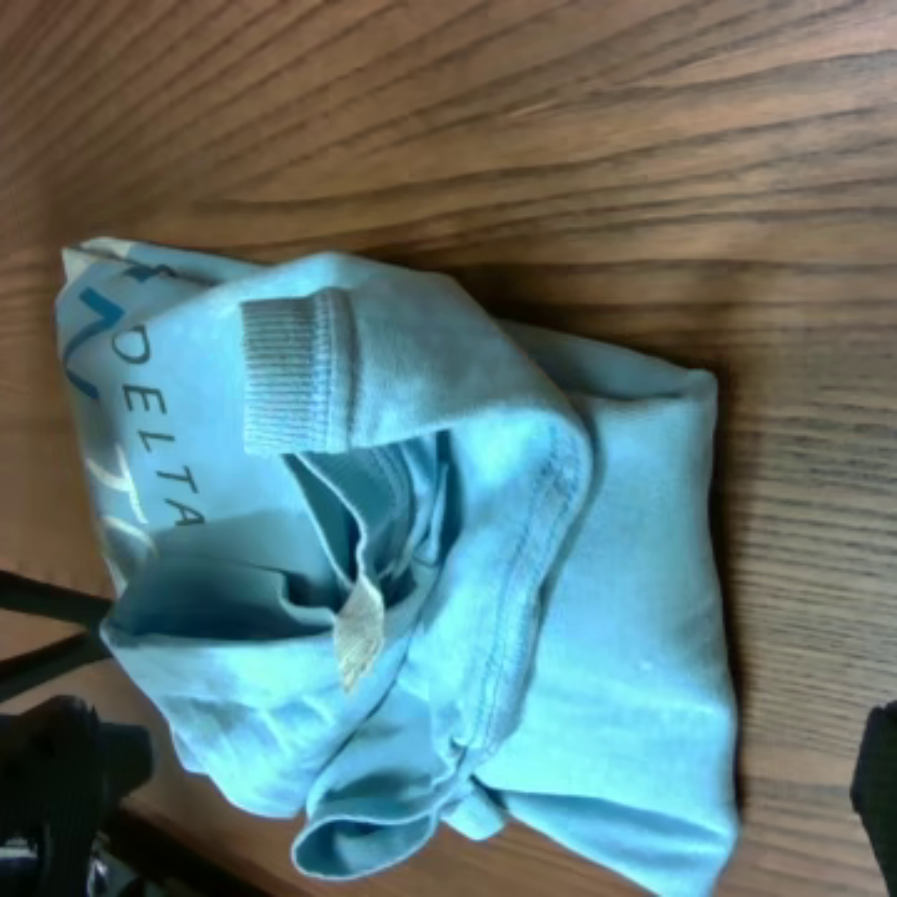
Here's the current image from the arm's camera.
Does the end effector have to travel left to line up with the blue fabric at pixel (397, 474)? (yes/no)
yes
How much more forward travel do the fingers need to be level with the blue fabric at pixel (397, 474)? (in centimeters) Reply in plain English.
The blue fabric at pixel (397, 474): 10.3 cm.
